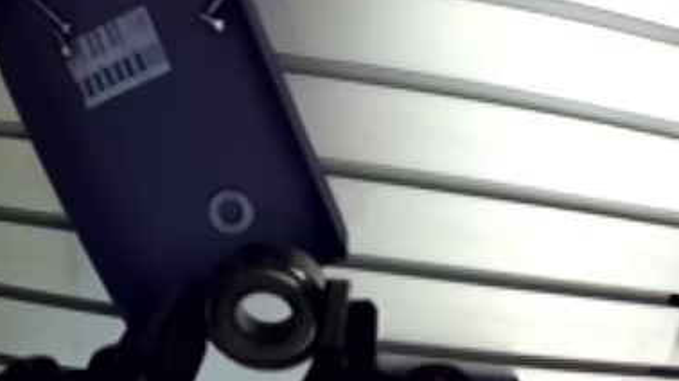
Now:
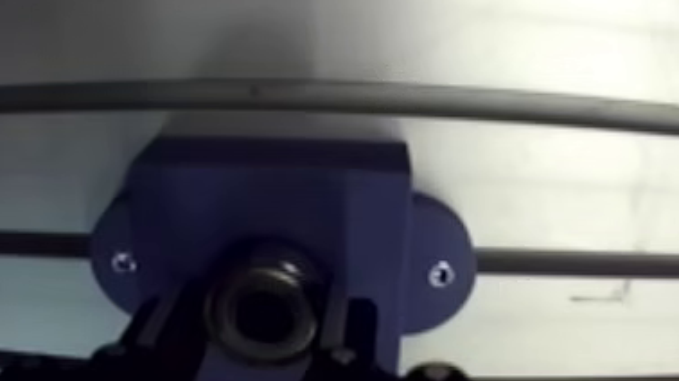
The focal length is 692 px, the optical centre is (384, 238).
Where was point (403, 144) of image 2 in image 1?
[517, 380]
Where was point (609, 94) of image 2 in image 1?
[614, 359]
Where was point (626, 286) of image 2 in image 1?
out of view
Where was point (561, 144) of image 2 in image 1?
[588, 380]
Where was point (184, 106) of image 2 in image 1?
[410, 353]
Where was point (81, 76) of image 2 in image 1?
hidden
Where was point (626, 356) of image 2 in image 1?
out of view
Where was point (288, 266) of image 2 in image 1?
moved
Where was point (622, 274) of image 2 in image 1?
out of view
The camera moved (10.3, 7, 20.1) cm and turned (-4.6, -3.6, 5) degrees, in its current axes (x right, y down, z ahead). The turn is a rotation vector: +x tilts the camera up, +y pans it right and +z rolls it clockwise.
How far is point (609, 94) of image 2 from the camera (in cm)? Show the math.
In image 1: (614, 359)
Lens distortion: too large to triangulate
Estimated depth ≈ 19.1 cm
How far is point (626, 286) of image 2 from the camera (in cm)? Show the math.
In image 1: out of view, so can't triangulate
Estimated depth ≈ 22.0 cm
